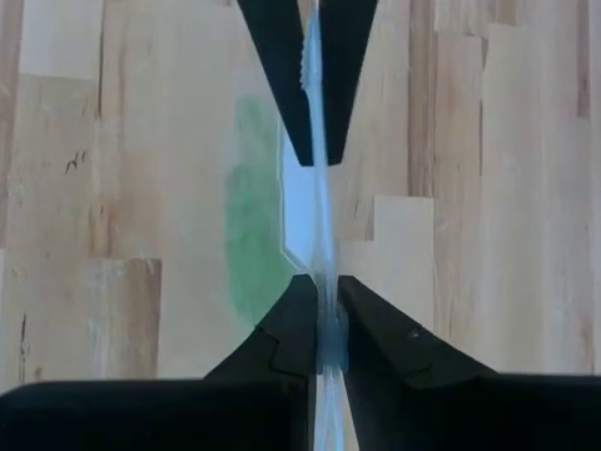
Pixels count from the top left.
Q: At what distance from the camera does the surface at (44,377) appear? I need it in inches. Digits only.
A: 9.0
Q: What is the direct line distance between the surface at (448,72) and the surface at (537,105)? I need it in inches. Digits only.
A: 3.0
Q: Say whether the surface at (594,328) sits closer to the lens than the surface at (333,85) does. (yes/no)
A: No
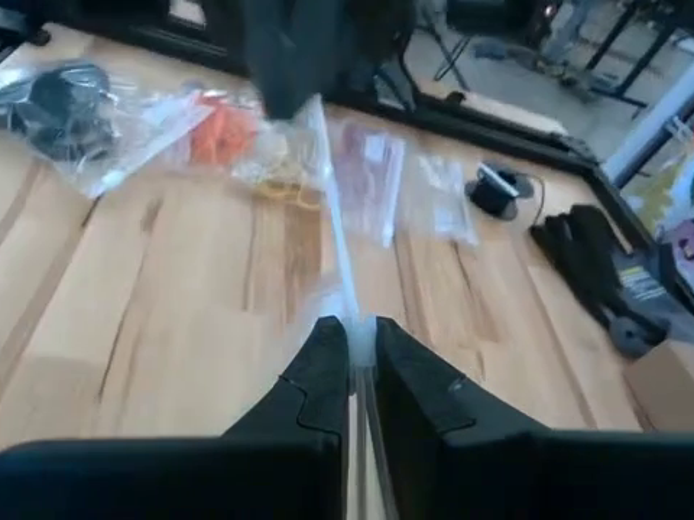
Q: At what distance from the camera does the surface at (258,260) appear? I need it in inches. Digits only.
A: 14.5
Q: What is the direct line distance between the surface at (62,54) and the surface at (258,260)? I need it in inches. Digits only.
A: 13.0
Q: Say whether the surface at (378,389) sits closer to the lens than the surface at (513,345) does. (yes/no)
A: Yes
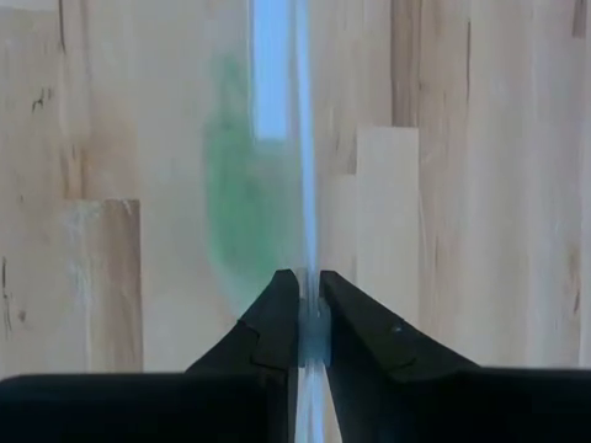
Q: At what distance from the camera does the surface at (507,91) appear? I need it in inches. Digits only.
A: 11.2
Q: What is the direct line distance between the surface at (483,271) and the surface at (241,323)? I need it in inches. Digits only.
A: 10.1
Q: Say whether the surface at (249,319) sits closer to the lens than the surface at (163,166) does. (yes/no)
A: Yes
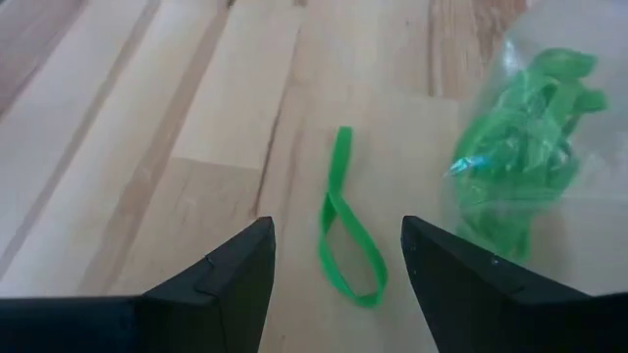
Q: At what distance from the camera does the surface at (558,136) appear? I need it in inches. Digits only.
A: 5.8
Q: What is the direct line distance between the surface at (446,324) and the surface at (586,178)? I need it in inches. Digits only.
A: 4.9
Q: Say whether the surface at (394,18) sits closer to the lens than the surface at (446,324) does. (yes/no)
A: No
